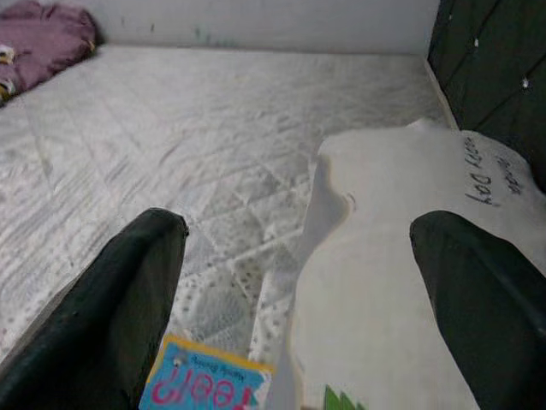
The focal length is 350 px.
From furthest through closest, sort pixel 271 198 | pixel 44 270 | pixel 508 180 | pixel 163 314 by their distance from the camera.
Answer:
pixel 271 198 > pixel 44 270 > pixel 508 180 > pixel 163 314

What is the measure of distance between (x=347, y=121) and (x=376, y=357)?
69.1cm

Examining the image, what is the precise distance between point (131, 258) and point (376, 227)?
323 mm

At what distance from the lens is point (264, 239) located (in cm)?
57.7

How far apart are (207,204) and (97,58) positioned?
1.007 meters

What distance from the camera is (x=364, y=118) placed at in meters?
0.880

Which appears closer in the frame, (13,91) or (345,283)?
(345,283)

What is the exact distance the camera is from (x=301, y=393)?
10.98 inches

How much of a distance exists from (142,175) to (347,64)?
0.794 meters

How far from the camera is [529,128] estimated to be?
541 mm

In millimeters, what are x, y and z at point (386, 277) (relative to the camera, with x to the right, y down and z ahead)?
(103, 66, 316)

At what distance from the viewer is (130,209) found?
0.636 m

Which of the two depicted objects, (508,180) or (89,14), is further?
(89,14)

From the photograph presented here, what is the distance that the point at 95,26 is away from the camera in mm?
1403

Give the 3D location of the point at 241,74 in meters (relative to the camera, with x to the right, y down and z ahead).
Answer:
(-0.101, -0.426, 1.132)

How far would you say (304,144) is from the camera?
0.797m

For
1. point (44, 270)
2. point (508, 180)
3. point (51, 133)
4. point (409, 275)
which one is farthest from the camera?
point (51, 133)

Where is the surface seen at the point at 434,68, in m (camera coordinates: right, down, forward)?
(0.502, -0.423, 1.077)

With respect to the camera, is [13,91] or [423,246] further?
[13,91]

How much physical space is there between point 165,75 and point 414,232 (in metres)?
1.196

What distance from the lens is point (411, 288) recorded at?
0.982 feet

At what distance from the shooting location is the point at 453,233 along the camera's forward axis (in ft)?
0.278

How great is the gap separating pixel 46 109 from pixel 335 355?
41.57 inches
